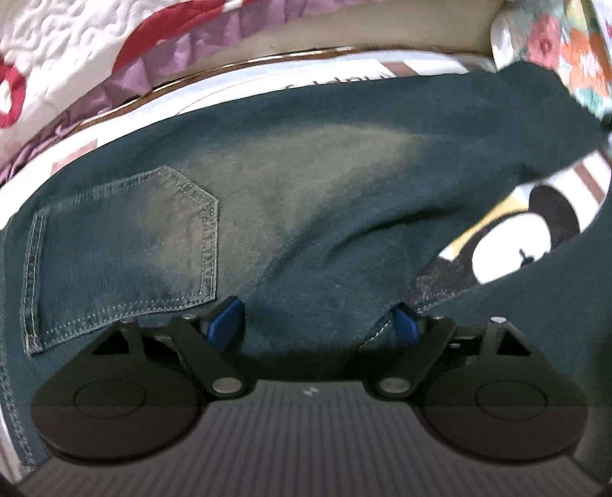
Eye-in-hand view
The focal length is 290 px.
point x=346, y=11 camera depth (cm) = 29
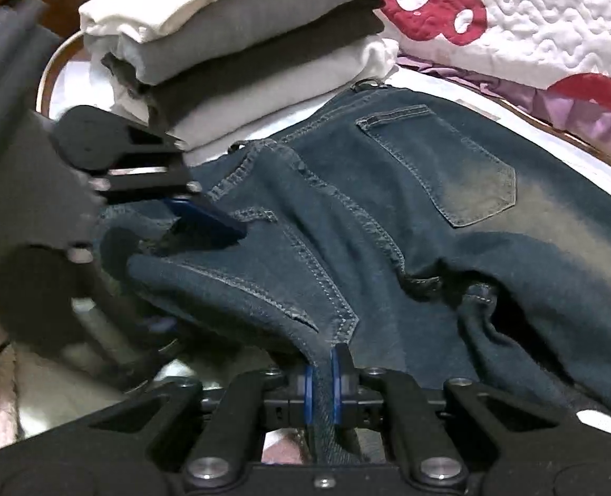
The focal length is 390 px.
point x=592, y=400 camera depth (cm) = 20
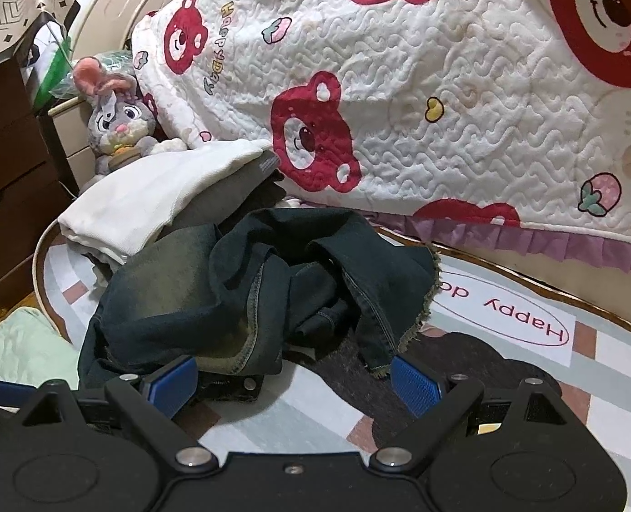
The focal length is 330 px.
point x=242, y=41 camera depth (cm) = 63
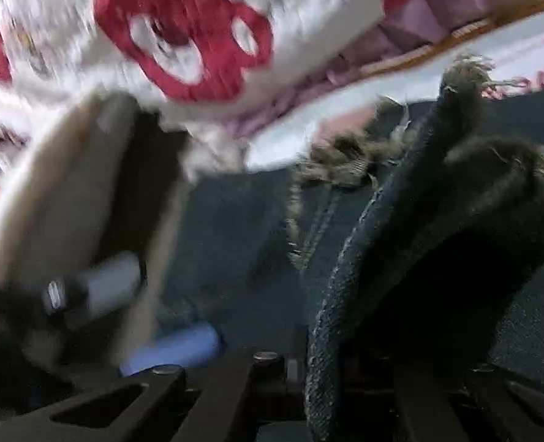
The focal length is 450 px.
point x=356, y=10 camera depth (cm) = 38
